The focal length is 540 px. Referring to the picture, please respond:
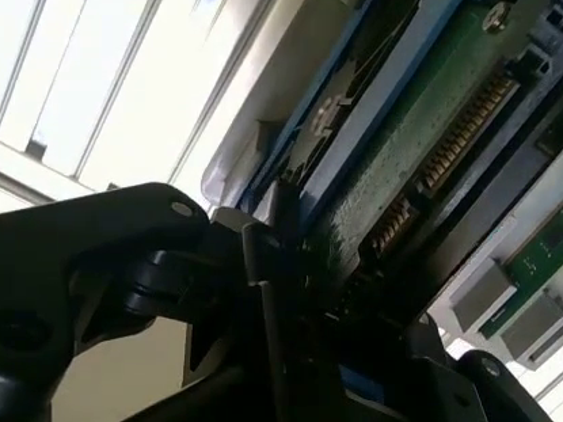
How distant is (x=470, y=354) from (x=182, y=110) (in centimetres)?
17.5

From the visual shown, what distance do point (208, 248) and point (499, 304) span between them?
19.8 centimetres

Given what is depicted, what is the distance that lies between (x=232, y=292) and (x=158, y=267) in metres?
0.016

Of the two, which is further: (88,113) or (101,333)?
(88,113)

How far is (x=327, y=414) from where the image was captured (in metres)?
0.076

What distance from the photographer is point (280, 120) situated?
0.242 metres

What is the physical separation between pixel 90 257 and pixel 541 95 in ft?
0.272

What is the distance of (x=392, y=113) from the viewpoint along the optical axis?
4.98 inches

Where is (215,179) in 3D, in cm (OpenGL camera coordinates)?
(-3.1, 1.4, -25.3)

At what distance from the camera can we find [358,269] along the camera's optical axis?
0.112m

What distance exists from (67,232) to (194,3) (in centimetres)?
16.4

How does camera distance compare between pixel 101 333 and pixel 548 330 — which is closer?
pixel 101 333

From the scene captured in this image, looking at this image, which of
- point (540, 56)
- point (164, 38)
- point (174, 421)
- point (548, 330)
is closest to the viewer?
point (174, 421)

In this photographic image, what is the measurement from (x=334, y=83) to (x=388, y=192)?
8.4cm

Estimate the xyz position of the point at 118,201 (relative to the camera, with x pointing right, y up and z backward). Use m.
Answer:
(-0.031, 0.002, -0.104)

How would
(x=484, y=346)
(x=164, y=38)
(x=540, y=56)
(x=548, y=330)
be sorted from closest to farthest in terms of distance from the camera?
1. (x=540, y=56)
2. (x=164, y=38)
3. (x=548, y=330)
4. (x=484, y=346)

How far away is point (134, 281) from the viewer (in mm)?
102

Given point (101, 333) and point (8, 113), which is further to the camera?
point (8, 113)

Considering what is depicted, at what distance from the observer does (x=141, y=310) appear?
10.3 centimetres

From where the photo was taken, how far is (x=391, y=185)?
0.370ft

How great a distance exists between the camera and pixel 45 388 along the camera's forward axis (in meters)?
0.066

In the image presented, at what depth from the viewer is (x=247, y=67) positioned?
238 mm

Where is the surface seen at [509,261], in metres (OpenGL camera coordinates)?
(0.116, -0.026, -0.269)
